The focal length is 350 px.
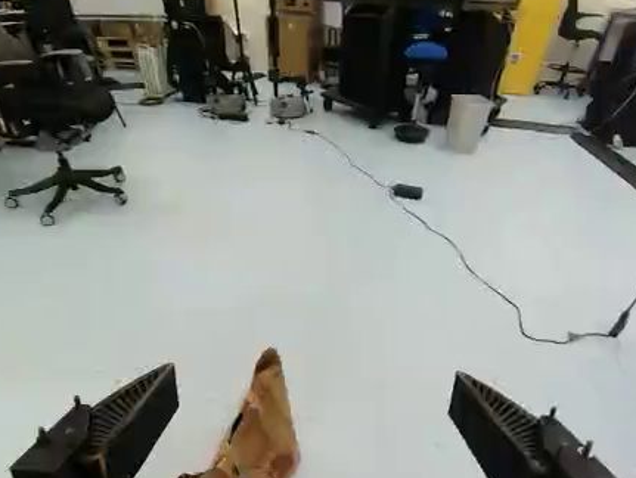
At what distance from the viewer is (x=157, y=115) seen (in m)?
4.05

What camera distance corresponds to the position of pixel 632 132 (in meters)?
3.43

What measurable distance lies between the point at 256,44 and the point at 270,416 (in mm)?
6165

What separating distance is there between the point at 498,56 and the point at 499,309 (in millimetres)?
2945

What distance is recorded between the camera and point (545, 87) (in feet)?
17.99

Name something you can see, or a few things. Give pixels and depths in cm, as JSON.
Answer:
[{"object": "brown paper grocery bag", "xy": [248, 475], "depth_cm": 73.4}]

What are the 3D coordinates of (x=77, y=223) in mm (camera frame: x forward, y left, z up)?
(2052, 1401, 86)

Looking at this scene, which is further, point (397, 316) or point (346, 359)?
point (397, 316)

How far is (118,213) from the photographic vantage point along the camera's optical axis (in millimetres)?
2160

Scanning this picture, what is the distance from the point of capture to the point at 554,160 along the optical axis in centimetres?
313.0

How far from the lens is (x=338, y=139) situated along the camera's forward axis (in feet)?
11.36

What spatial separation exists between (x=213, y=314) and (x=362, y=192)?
56.46 inches

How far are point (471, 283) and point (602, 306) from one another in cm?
57.2

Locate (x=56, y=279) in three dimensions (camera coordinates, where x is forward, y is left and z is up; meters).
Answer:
(1.601, 1.222, -0.189)

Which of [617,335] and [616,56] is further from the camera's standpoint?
[616,56]

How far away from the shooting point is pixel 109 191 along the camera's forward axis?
2.22 meters

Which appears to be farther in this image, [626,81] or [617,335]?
[626,81]

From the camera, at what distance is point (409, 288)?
1621 mm
